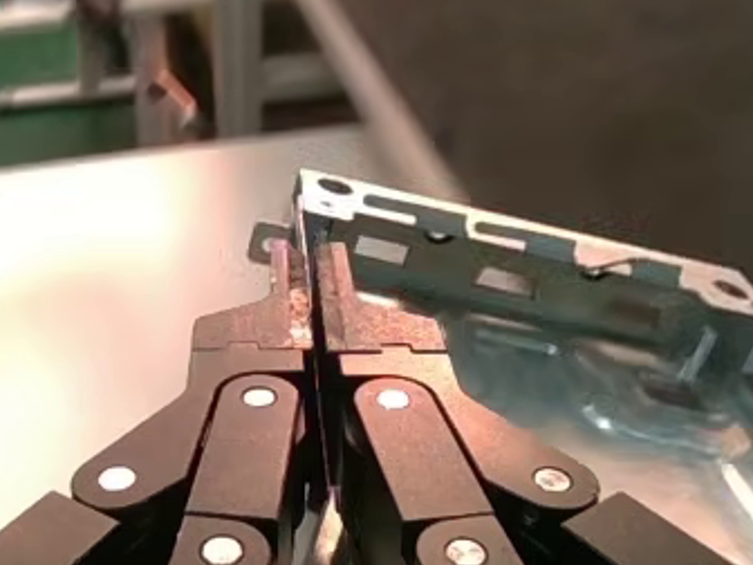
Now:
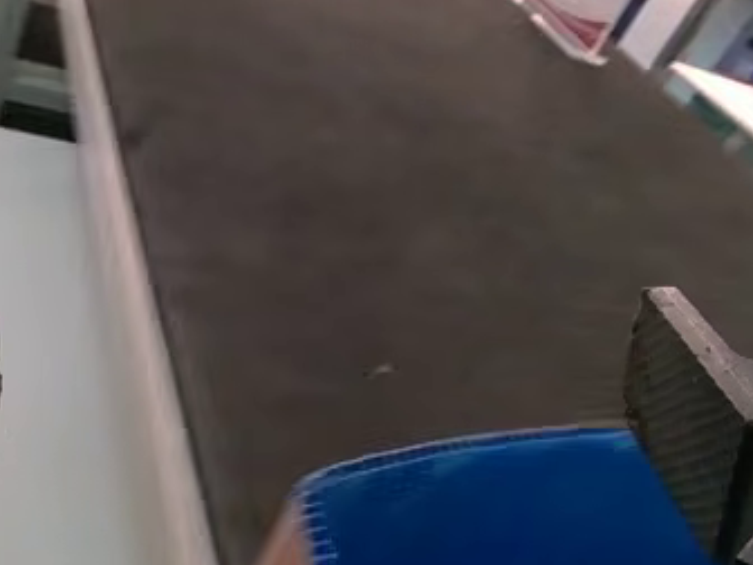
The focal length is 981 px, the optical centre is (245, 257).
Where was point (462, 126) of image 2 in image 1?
[732, 3]
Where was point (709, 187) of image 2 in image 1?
out of view
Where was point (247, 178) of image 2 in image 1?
[550, 139]
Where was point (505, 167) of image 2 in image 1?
out of view
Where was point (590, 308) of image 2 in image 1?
out of view
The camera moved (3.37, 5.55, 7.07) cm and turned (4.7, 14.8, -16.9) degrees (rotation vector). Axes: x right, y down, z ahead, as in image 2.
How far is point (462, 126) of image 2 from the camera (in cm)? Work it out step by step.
In image 1: (732, 3)
Lens distortion: small
Corrected for the turn = (732, 3) rotated by (-4.7, -14.8, 16.9) degrees = (480, 207)
Parallax in y = 207 - 126 = 81 px
Pixels from centre = 207 - 257 = -50 px
Depth = (focal length · move down - pixels from centre · move ahead) / parallax = (981 · 5.55 - (-50) · 7.07) / 81 = (5444.55 - (-353.5)) / 81 = 5798.05 / 81 = 71.6 cm
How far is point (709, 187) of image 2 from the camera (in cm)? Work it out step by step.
In image 1: out of view, so can't triangulate
Depth by eye ≈ 81.2 cm
